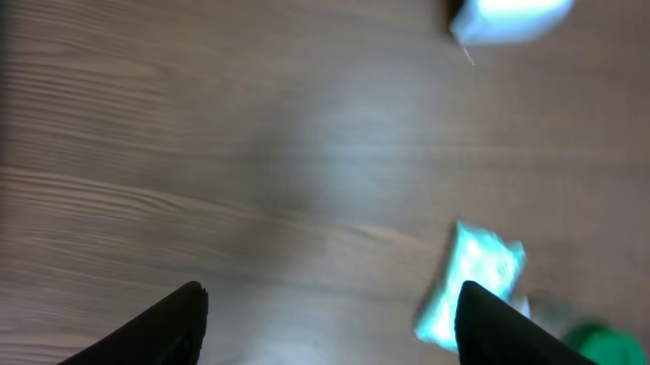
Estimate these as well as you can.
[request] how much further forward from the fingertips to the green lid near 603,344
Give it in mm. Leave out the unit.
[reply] 128
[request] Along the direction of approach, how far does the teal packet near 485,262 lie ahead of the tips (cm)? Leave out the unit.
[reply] 20.4
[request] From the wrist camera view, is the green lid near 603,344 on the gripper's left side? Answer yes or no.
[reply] no
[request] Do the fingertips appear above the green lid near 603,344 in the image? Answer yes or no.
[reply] yes
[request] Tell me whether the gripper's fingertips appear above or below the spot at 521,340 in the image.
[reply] above
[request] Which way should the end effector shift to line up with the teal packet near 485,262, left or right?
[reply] right
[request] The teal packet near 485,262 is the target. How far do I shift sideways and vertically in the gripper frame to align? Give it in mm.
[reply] right 169 / down 155
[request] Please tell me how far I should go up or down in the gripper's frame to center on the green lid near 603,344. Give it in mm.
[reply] down 184
